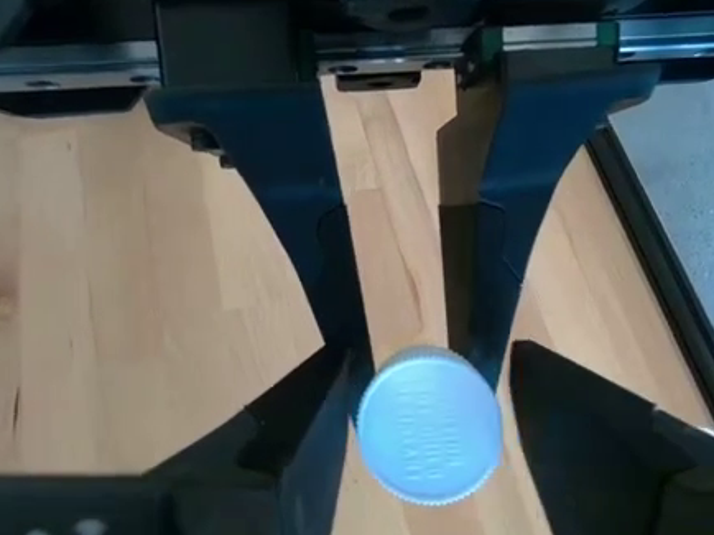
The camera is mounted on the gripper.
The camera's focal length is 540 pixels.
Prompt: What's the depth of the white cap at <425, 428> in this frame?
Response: 91 mm

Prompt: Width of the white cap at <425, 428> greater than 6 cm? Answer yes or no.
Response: no

